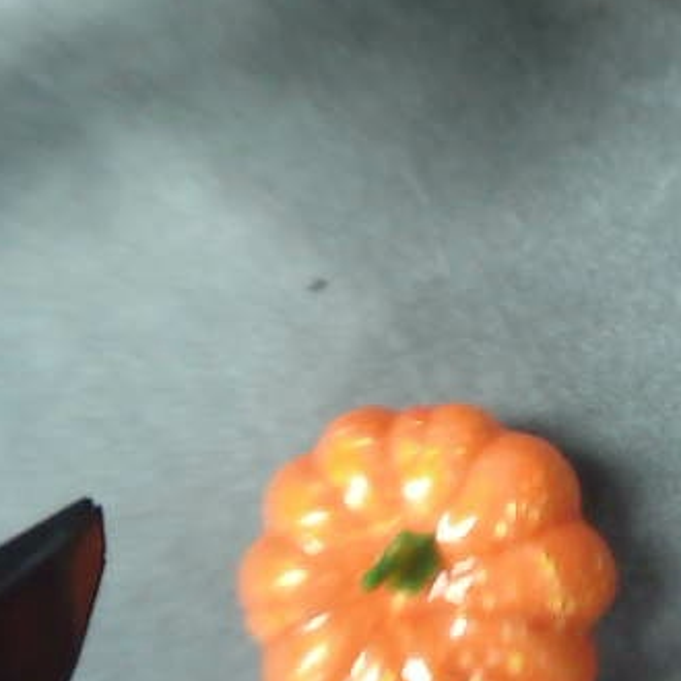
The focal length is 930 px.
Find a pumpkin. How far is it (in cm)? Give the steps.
Location: (430, 618)
Endpoints: (246, 553), (595, 628)
Span in the image = sqrt((595 - 246)^2 + (628 - 553)^2) = 357 px
Real span: about 7.9 cm
Depth = focal length * real span / span in the image = 930 * 7.9 / 357 = 20.6 cm
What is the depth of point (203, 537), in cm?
25.5
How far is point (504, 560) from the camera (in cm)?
19.5
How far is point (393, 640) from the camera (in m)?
0.194
